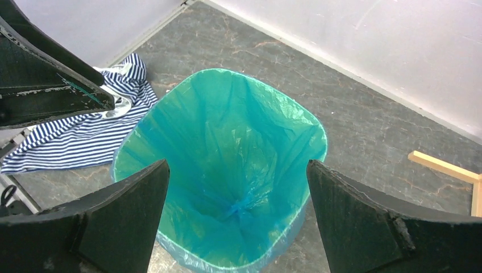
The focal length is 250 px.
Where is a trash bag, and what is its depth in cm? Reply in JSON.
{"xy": [238, 139], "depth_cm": 44.0}
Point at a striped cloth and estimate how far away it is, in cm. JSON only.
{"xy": [74, 142], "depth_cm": 57.5}
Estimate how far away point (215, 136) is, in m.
0.424
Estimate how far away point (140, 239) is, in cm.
10.7
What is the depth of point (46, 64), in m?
0.178
